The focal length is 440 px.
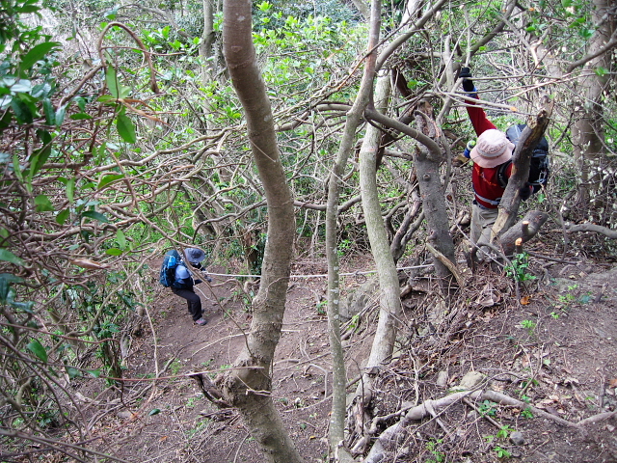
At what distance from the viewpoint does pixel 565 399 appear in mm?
3055

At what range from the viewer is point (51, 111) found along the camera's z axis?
1497mm

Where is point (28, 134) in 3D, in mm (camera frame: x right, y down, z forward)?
(-1014, -351, 1576)

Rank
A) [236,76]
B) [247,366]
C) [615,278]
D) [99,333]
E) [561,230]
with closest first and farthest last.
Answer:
1. [236,76]
2. [247,366]
3. [615,278]
4. [561,230]
5. [99,333]

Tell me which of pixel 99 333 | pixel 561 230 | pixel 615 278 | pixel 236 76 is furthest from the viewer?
pixel 99 333

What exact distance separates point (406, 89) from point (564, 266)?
2.49 metres

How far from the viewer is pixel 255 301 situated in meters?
2.96

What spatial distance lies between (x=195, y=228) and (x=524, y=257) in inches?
117

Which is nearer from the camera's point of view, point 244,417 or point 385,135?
point 244,417

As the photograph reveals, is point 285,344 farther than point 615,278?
Yes

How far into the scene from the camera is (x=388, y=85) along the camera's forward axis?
485 centimetres

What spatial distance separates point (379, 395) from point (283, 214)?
86.9 inches

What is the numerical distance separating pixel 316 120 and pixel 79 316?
13.8ft

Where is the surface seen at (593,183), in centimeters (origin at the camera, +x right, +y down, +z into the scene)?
(310, -52, 473)

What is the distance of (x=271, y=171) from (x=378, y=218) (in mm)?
2389

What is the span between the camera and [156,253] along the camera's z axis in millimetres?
2887

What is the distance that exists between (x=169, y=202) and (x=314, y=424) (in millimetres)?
3299

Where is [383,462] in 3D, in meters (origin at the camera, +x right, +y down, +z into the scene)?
(0.55, 1.71, 3.22)

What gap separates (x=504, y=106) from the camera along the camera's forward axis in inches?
124

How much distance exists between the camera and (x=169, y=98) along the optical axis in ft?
18.6

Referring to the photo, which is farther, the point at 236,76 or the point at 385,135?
the point at 385,135

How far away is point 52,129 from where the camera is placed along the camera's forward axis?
1605 mm

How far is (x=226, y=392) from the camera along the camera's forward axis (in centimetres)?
297
